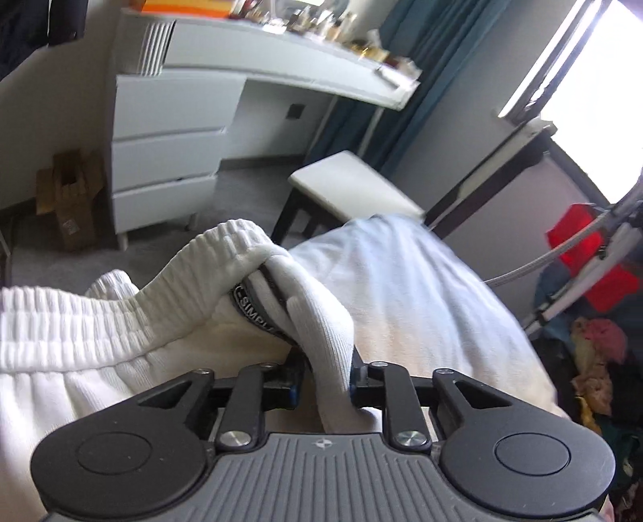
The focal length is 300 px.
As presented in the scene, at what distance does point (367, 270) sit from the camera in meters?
0.297

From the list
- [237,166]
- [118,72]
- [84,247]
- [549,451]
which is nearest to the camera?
[549,451]

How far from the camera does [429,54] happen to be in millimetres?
1070

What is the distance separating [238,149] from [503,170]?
1225 millimetres

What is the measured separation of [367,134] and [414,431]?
1.459 m

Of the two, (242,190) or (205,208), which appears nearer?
(205,208)

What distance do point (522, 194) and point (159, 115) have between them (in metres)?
1.360

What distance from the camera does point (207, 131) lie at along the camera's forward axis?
2.468 feet

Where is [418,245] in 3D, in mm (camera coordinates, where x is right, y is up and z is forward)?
(123, 45, 387)

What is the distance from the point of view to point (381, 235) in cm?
36.1

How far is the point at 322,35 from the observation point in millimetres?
886

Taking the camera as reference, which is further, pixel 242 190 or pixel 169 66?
pixel 242 190

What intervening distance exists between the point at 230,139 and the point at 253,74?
642 millimetres

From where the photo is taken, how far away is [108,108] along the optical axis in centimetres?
55.1

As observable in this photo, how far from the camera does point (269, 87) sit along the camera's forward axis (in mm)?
1145

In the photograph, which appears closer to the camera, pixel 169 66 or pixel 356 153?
pixel 169 66

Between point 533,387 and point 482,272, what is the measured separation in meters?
1.138

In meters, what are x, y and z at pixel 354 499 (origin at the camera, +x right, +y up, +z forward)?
(0.005, -0.040, 0.043)

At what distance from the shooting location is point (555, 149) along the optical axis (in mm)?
939

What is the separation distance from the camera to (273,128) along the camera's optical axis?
1.373 meters

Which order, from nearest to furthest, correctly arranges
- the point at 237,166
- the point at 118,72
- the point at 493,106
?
the point at 118,72, the point at 493,106, the point at 237,166

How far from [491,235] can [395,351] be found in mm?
1233

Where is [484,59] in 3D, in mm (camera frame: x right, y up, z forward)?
(737, 1020, 962)
